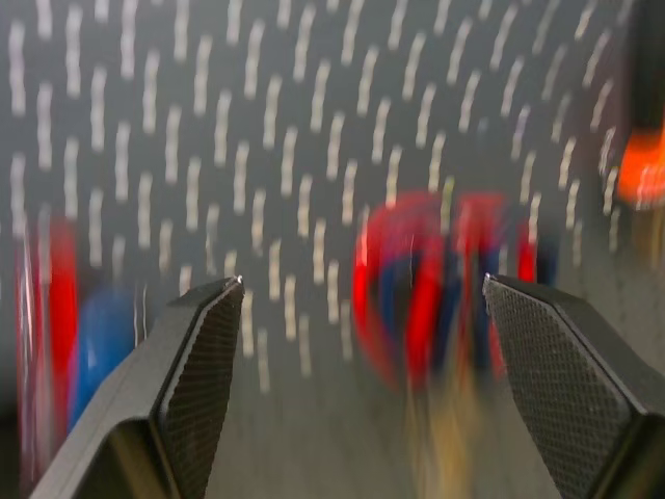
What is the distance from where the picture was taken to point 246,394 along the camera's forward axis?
8.21 inches

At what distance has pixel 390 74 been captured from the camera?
0.178 metres

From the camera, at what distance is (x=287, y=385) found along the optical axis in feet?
0.685

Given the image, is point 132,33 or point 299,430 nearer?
point 132,33

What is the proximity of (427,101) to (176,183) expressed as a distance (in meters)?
0.116

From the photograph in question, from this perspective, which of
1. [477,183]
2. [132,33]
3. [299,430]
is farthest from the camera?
[299,430]

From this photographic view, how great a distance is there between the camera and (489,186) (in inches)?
7.70

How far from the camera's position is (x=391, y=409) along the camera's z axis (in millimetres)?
219

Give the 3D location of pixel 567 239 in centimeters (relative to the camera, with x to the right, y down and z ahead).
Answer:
(12.1, -0.6, 20.9)

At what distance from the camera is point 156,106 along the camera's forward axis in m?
0.171

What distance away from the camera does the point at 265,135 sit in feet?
0.585

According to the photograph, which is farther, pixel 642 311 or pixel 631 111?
pixel 642 311

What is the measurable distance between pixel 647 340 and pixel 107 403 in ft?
0.924

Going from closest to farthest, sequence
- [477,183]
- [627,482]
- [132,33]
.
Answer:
[627,482], [132,33], [477,183]

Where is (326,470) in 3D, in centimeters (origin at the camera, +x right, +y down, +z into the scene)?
(-0.3, 12.2, 22.8)

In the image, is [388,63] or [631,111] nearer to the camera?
[388,63]

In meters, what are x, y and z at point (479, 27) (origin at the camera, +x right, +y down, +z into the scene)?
(0.064, -0.098, 0.178)

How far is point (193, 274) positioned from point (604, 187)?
20.6 centimetres

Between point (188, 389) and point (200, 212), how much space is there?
12.7 centimetres

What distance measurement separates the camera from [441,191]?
0.193 meters

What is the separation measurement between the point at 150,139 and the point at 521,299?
156mm

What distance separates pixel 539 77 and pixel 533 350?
156 millimetres

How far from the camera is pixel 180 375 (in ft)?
0.212
